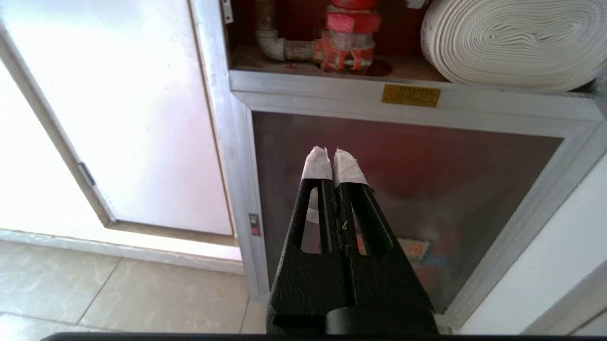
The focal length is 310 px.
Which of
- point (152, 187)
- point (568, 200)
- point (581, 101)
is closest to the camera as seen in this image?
point (581, 101)

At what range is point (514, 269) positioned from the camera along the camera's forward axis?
0.745 metres

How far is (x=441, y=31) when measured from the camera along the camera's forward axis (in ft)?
1.547

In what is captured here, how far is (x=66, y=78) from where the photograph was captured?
2.745ft

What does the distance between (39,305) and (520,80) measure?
167.3cm

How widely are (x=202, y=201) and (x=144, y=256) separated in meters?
0.460

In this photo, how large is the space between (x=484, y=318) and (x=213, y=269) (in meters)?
0.988

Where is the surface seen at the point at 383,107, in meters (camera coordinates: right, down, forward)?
(0.132, -0.109, 0.522)

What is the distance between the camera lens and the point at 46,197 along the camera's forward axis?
115.9cm

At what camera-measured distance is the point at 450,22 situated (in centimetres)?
46.4

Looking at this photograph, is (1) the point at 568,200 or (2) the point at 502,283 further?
(2) the point at 502,283

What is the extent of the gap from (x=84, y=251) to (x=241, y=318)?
0.790m

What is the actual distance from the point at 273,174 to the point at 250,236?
0.785 ft

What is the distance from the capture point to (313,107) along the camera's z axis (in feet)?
1.780

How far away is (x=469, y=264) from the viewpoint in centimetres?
78.3

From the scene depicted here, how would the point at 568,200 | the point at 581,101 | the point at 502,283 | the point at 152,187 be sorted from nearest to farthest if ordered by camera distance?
the point at 581,101
the point at 568,200
the point at 502,283
the point at 152,187

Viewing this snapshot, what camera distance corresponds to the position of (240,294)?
1.223 m

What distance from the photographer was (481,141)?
541mm

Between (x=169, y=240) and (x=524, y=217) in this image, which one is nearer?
(x=524, y=217)

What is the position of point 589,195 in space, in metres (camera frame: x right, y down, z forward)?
(0.508, 0.043, 0.547)

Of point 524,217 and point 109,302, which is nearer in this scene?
point 524,217

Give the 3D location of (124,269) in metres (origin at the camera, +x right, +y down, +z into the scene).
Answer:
(-0.763, 0.415, 1.295)

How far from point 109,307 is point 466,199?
130.2 centimetres
